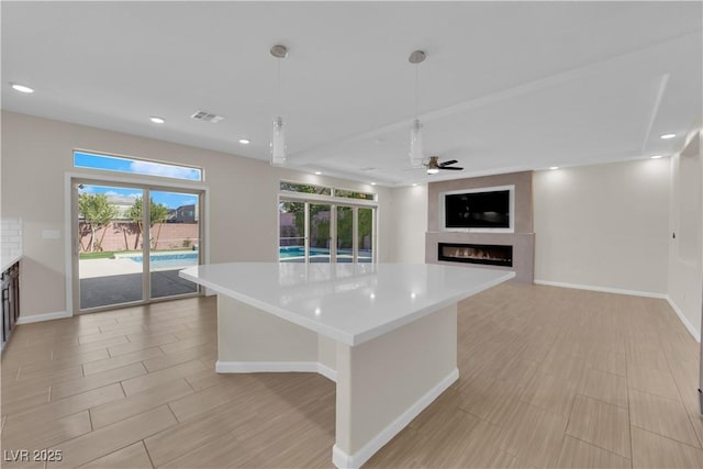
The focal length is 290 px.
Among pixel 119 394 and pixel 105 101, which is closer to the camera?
pixel 119 394

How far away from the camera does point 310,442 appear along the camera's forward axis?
1.65 meters

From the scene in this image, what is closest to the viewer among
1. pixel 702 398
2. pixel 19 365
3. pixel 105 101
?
pixel 702 398

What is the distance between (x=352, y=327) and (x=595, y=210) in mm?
6538

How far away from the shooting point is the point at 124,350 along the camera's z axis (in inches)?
112

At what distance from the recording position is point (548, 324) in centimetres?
369

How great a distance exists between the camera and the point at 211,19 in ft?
6.18

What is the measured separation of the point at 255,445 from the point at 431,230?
7.00m

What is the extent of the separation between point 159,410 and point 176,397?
153 millimetres

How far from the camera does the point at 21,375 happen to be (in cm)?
234

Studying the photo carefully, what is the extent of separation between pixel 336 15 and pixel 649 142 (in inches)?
193

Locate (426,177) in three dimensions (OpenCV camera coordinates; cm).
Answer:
(192, -146, 748)

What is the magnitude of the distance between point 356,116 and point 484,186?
4.72 meters

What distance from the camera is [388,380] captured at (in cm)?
166

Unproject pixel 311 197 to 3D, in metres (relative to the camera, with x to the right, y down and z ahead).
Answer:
(-0.93, -0.86, 6.79)

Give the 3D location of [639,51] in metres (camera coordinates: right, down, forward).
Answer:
(2.07, -1.32, 2.11)

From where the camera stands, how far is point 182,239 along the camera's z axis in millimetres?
4891

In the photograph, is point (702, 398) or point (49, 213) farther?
point (49, 213)

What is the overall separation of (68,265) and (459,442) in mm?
4880

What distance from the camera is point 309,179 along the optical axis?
260 inches

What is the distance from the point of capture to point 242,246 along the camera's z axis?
5449 mm

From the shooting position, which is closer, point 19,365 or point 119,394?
point 119,394

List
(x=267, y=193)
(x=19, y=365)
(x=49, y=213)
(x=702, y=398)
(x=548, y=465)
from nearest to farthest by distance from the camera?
(x=548, y=465) → (x=702, y=398) → (x=19, y=365) → (x=49, y=213) → (x=267, y=193)
